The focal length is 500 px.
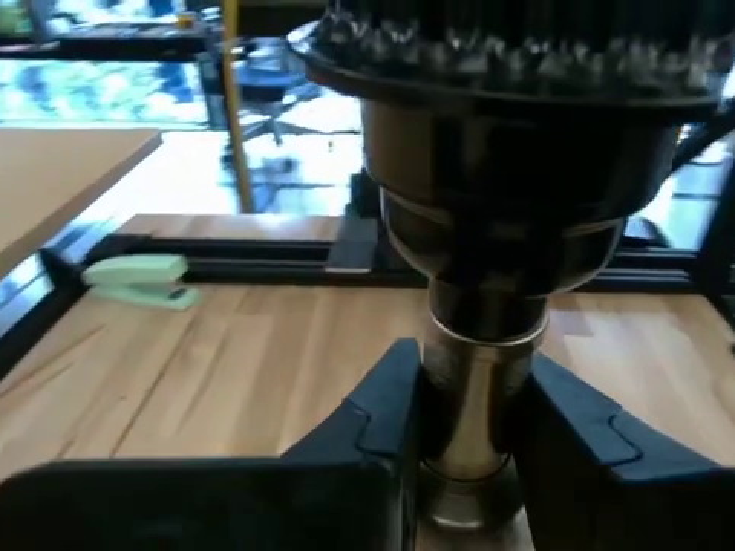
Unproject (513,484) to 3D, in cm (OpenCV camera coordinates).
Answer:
(2.8, 4.1, 9.4)

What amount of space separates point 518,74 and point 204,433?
0.443 m

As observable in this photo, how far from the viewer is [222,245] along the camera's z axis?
66.3 cm

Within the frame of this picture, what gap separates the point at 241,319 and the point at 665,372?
452 millimetres

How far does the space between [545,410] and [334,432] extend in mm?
34

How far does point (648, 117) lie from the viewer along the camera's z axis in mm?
54

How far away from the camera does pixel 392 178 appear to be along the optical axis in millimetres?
69

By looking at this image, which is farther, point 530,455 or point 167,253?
point 167,253

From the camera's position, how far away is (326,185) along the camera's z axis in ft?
7.854

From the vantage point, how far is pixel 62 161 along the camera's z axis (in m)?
0.780

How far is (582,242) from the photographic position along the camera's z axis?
2.61 inches

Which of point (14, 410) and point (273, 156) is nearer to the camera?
point (14, 410)

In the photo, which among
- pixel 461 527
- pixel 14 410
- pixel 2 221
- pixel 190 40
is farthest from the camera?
pixel 190 40

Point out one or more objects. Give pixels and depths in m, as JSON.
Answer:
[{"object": "dark socket", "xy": [503, 140], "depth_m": 0.057}]

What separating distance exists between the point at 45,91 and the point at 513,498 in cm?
359.8

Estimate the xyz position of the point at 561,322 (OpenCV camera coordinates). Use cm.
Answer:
(21.8, 5.2, 54.1)

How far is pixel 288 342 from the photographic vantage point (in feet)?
1.757

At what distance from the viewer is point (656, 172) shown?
0.200ft
